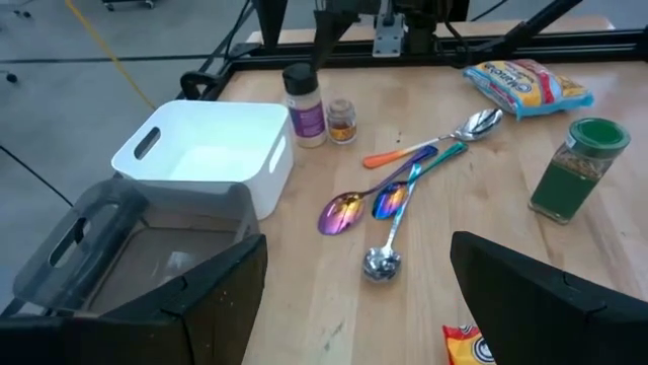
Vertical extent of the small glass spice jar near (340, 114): 5.5 cm
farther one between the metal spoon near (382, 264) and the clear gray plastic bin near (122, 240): The clear gray plastic bin
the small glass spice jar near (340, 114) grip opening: 3.8 cm
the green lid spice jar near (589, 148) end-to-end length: 10.7 cm
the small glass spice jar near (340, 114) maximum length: 6.2 cm
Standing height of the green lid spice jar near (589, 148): 10.6 cm
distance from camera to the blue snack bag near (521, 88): 44.5 cm
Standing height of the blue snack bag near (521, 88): 4.5 cm
